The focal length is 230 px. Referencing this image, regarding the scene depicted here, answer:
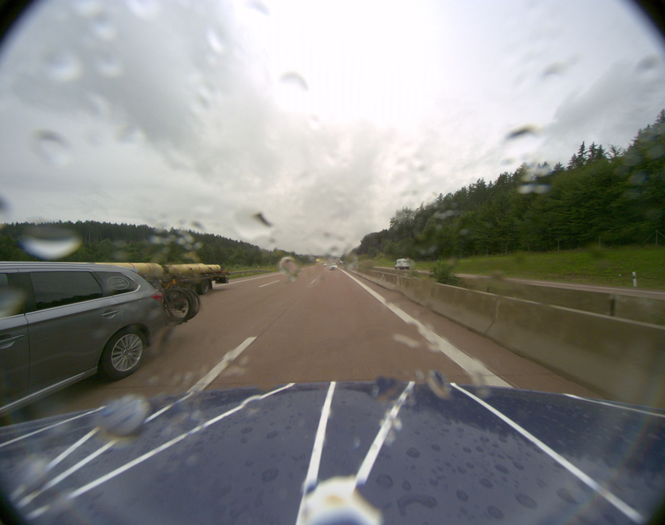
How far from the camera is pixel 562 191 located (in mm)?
35133

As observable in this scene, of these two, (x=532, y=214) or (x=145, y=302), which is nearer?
(x=145, y=302)

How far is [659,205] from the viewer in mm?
24052

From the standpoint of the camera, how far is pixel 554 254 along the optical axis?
33248 millimetres

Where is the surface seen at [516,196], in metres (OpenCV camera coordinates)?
(34.74, -13.11, 44.48)

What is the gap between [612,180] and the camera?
95.0 feet

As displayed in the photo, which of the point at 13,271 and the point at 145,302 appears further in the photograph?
the point at 13,271

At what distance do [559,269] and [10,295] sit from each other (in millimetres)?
39163

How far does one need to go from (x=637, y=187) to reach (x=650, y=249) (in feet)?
24.4

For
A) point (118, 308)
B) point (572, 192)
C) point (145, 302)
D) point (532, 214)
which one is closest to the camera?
point (118, 308)

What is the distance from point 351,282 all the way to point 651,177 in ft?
109

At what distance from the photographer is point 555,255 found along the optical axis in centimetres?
3155

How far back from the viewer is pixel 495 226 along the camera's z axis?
50.0 metres

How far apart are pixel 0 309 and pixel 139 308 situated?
1.31 meters

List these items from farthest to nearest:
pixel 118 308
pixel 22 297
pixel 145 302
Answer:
pixel 145 302 > pixel 118 308 > pixel 22 297

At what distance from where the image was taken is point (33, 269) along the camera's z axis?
226 inches

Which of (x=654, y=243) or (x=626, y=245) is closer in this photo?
(x=654, y=243)

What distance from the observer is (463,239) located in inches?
2368

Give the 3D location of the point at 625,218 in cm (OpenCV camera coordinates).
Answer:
(3314, -533, 2652)

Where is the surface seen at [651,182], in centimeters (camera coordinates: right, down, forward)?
(3331, -863, 2446)

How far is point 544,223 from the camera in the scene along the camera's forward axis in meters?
36.3

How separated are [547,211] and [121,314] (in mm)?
51532

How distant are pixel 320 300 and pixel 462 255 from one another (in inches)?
2448
